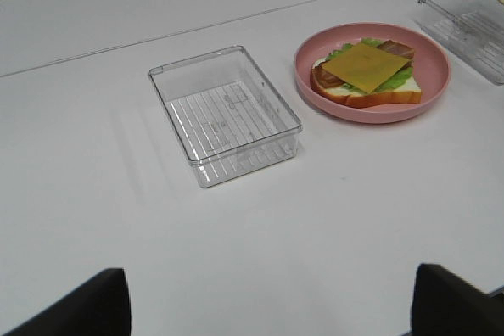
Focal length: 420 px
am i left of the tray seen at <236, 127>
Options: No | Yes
No
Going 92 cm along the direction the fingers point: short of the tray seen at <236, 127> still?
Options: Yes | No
No
